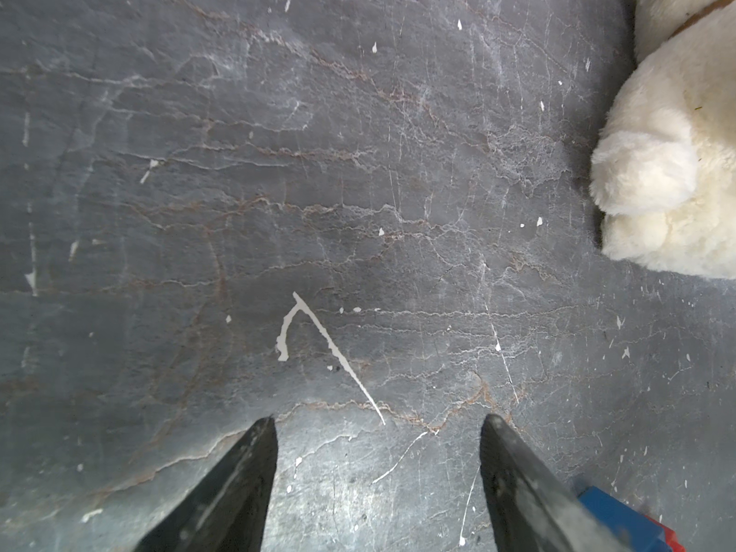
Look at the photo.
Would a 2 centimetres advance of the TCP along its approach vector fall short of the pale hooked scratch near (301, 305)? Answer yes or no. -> Yes.
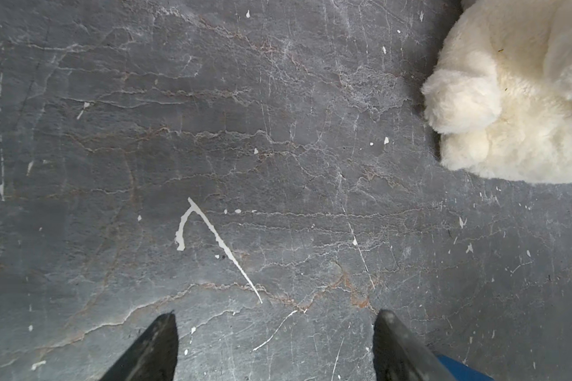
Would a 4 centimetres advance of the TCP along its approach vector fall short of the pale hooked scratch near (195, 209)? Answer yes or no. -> Yes.
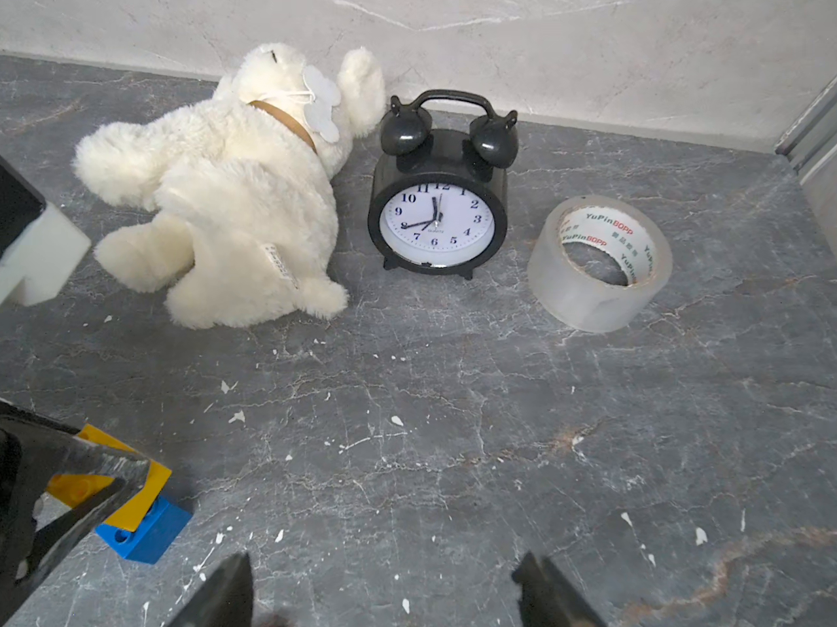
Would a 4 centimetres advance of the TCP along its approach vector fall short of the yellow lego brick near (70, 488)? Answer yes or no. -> Yes.
